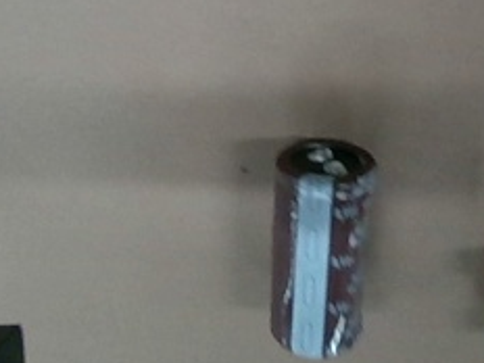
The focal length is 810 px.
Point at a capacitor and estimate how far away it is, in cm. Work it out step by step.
Location: (322, 174)
Edge pixels: (317, 358), (326, 141)
Size in the image = sqrt((326 - 317)**2 + (358 - 141)**2) = 217 px
Actual size ~ 6.7 cm
Distance from the camera = focal length * actual size / size in the image = 810 * 6.7 / 217 = 25.0 cm
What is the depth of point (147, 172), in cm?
26.3
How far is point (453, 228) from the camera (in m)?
0.267
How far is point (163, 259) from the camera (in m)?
0.273
